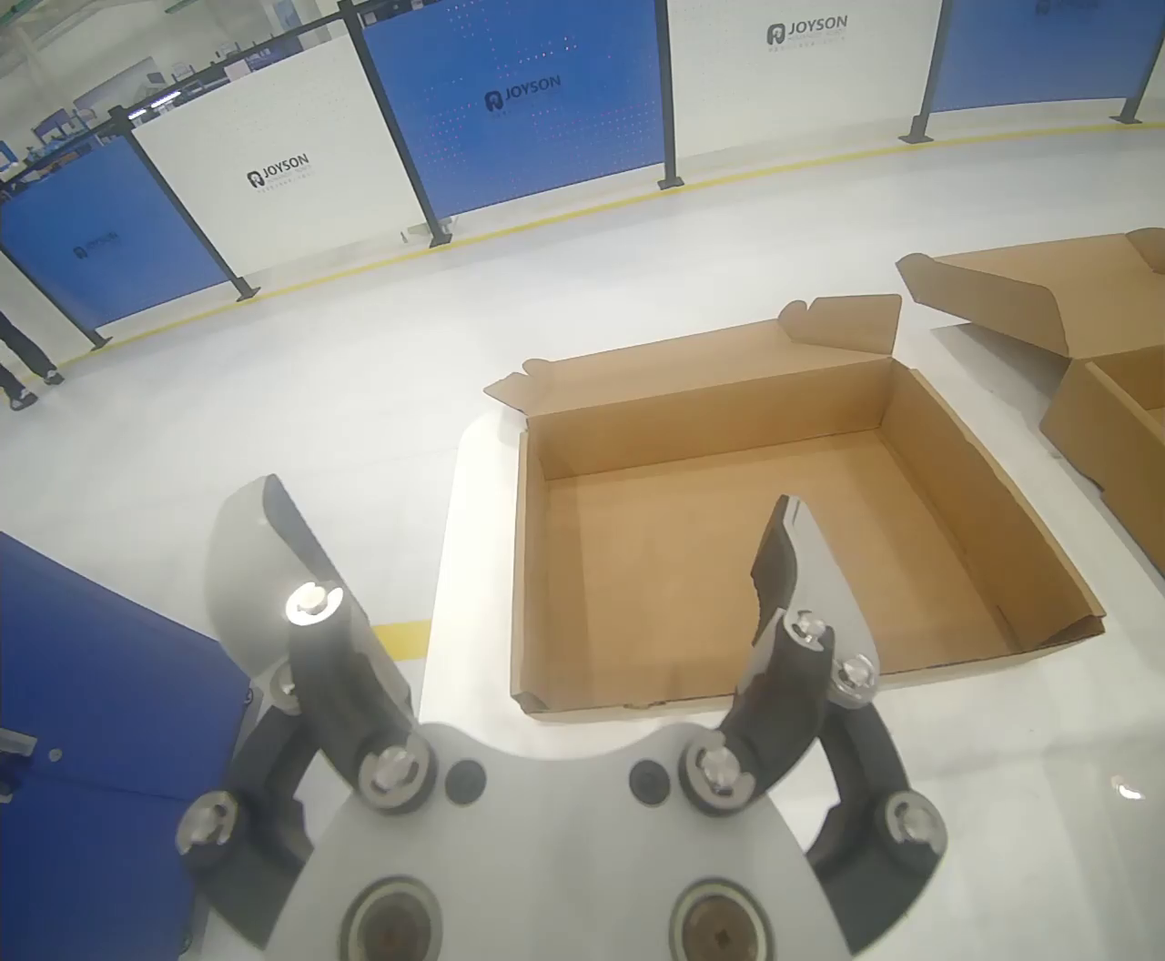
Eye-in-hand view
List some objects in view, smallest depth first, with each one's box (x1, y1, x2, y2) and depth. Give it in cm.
open cardboard box: [487, 295, 1103, 713], 39.9 cm
black barrier post: [338, 0, 451, 248], 199.8 cm
black barrier post: [110, 106, 260, 302], 219.9 cm
white barrier panel: [669, 0, 941, 157], 226.4 cm
blue barrier panel: [366, 0, 664, 217], 233.0 cm
white barrier panel: [137, 36, 423, 275], 247.9 cm
black barrier post: [654, 0, 684, 190], 265.5 cm

